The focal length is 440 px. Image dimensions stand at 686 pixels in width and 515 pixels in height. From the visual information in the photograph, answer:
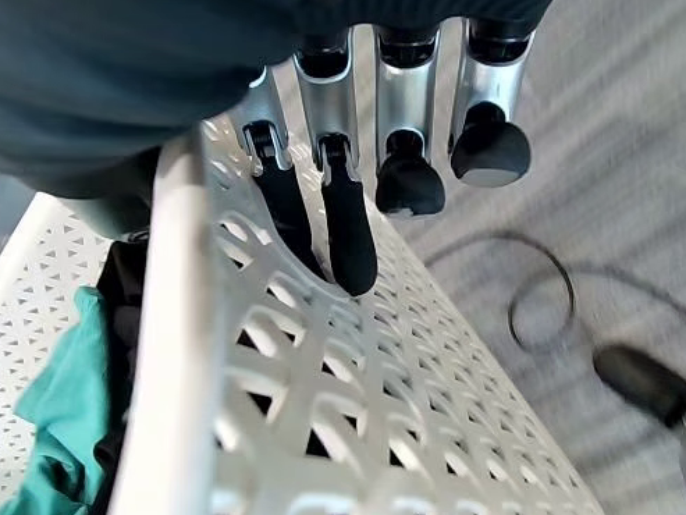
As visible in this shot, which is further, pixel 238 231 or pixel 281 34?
pixel 238 231

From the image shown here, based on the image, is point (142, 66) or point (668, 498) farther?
point (668, 498)

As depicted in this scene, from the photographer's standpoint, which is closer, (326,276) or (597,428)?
(326,276)

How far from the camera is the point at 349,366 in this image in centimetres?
12.2

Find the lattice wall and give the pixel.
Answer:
(394, 429)

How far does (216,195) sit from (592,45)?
0.748 meters

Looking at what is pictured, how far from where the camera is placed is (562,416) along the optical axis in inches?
26.47

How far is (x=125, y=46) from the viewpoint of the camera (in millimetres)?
53

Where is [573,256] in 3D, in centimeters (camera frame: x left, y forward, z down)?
(-35.3, 66.2, -0.1)

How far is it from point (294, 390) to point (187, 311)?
0.090 feet

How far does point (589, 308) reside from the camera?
2.134ft

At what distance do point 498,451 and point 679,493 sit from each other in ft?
2.195

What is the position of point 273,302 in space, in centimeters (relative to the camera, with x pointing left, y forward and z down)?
(1.5, 9.8, 1.0)

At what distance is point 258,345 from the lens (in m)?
0.086

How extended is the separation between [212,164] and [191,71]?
0.105 ft

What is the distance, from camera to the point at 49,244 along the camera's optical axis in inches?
10.16

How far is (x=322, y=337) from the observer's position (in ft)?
0.367

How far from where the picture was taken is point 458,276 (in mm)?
769
